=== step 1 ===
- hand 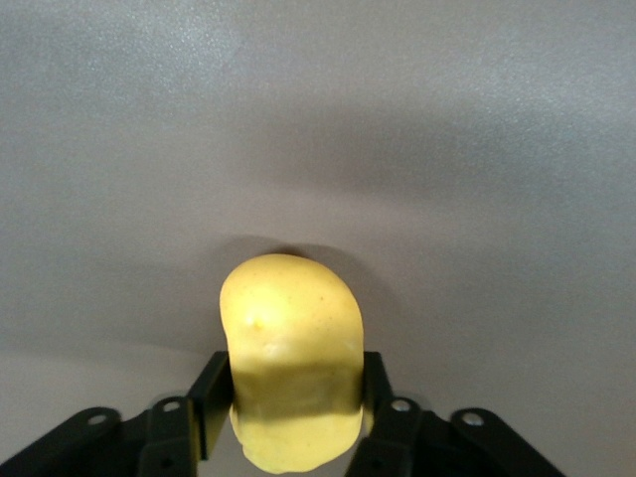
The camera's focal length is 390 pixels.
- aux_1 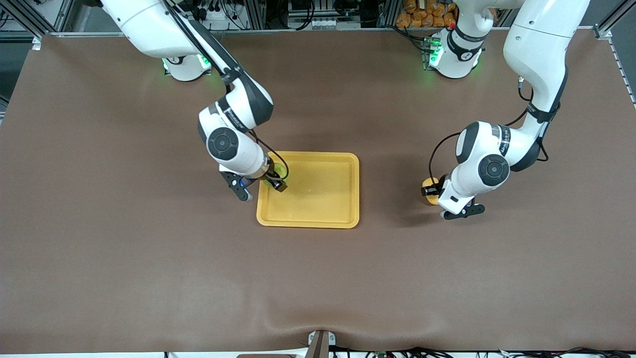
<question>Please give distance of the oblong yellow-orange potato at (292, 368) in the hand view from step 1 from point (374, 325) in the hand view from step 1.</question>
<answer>Looks like 55 millimetres.</answer>
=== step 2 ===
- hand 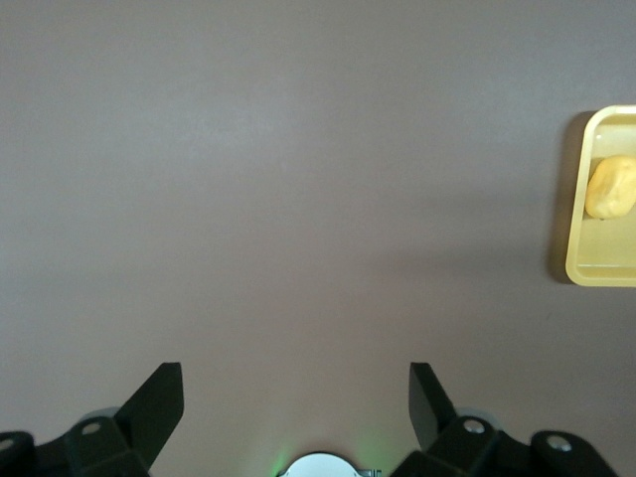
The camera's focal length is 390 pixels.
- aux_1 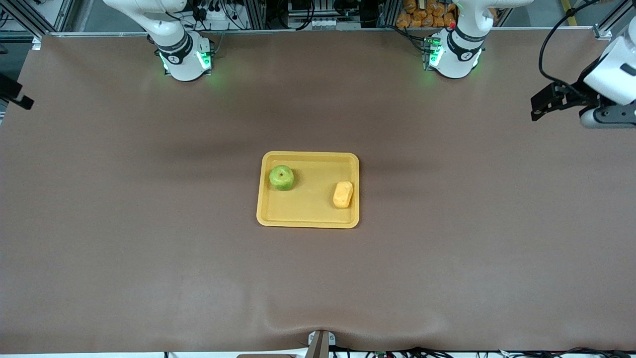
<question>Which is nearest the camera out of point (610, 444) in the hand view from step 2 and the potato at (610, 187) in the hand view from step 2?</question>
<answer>That's the potato at (610, 187) in the hand view from step 2.</answer>
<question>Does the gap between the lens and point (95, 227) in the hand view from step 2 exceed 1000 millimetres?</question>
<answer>nope</answer>
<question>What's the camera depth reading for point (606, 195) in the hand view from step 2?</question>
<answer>About 542 millimetres.</answer>
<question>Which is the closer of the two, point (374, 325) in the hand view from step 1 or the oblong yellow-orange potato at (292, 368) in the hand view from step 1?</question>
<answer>The oblong yellow-orange potato at (292, 368) in the hand view from step 1, by the look of it.</answer>
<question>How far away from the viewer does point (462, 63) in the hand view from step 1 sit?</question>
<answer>That's 136 millimetres.</answer>
